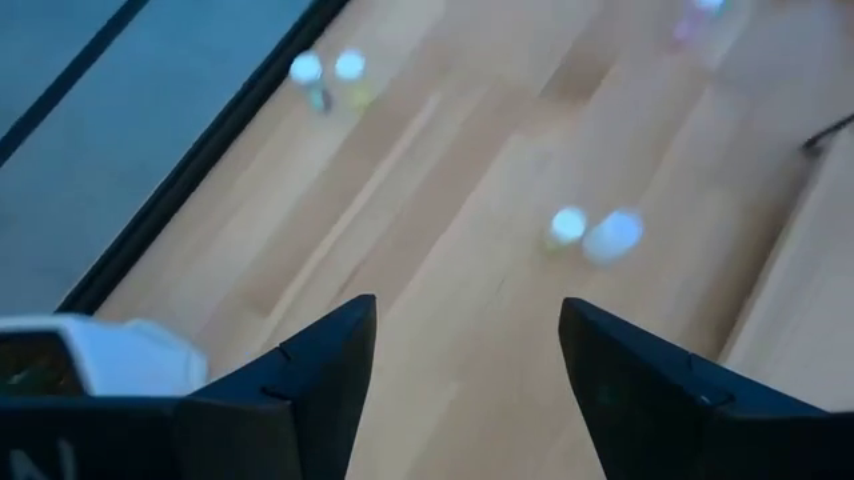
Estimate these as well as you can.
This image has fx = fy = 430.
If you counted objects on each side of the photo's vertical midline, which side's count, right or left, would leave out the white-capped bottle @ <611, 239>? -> Left
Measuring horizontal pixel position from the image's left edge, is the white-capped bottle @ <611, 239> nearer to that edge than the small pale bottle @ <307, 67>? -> No
